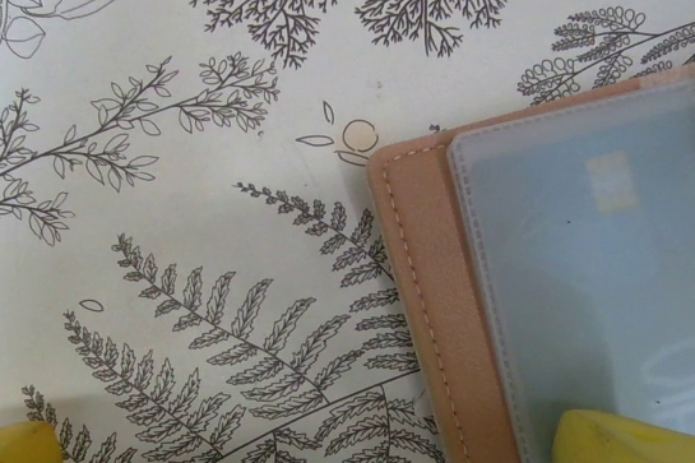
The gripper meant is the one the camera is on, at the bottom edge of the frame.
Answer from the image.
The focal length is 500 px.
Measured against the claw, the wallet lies right.
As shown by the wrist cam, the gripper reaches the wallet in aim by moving up.
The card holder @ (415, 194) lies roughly 52 mm from the fingertips.
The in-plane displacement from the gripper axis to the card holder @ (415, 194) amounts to 21 mm right and 41 mm up.
